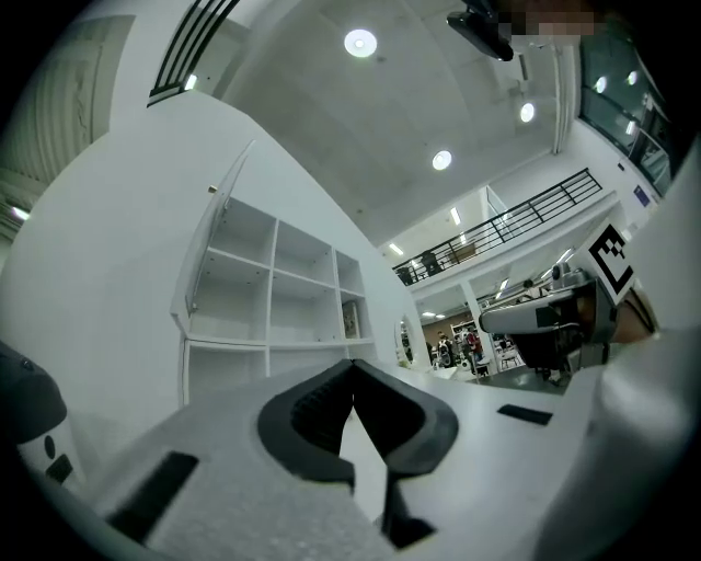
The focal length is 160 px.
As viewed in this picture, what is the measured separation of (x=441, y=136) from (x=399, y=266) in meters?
4.318

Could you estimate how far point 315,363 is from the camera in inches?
36.69

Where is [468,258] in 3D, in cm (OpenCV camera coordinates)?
(351.2, -66.1, 427.1)

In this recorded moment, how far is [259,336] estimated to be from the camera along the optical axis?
591 millimetres

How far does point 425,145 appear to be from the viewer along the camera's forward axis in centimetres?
376.3

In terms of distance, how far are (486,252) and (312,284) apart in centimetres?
446.6

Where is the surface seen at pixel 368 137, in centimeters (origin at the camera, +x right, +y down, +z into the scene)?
(51.8, -393.6, 369.8)

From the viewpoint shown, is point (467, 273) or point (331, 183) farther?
point (331, 183)

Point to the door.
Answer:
[198,254]

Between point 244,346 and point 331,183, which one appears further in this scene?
point 331,183

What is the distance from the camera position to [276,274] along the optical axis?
0.719 m

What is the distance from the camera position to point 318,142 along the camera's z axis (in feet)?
12.434

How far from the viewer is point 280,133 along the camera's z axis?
336.2 cm

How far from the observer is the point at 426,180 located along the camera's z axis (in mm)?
4676

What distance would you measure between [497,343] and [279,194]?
17.110ft

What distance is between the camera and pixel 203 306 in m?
0.578

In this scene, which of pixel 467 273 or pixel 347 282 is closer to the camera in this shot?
pixel 347 282

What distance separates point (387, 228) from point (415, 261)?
1795 millimetres
